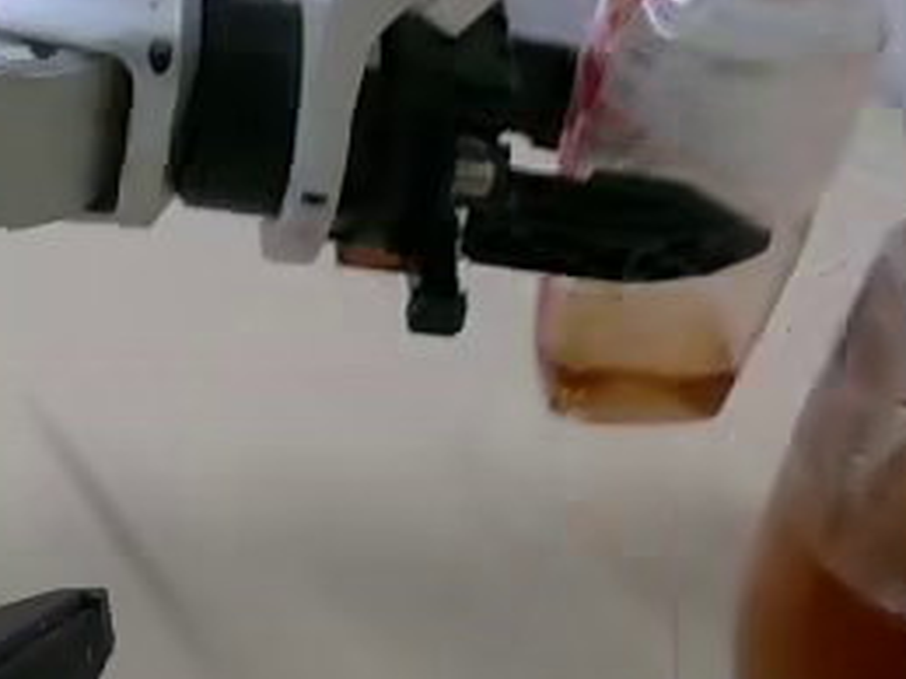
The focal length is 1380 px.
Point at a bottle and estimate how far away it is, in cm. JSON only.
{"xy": [739, 36], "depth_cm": 28.8}
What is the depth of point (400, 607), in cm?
40.2
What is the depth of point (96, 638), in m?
0.100
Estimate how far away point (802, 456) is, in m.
0.188
